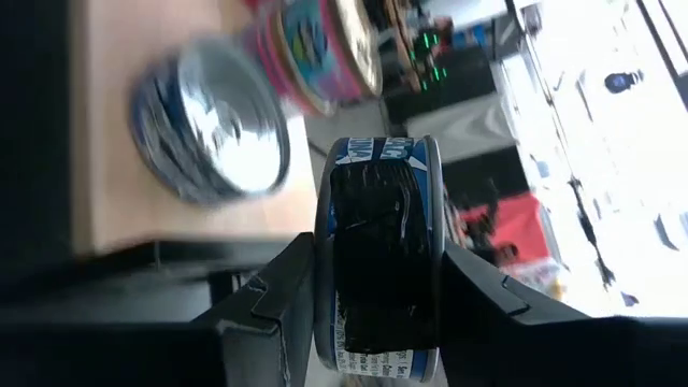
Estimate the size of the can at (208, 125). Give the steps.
Real size ≈ 6.9 cm
Endpoints: (173, 54), (244, 195)
Size in pixels = sqrt((244 - 173)^2 + (195 - 54)^2) = 158 px
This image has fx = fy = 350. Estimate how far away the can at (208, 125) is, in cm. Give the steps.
Depth = focal length * real size / size in pixels = 350 * 6.9 / 158 = 15.3 cm
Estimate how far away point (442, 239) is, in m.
0.091
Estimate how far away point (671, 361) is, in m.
0.036
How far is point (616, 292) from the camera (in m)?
3.413
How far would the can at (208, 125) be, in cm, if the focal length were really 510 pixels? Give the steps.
Depth = focal length * real size / size in pixels = 510 * 6.9 / 158 = 22.3 cm
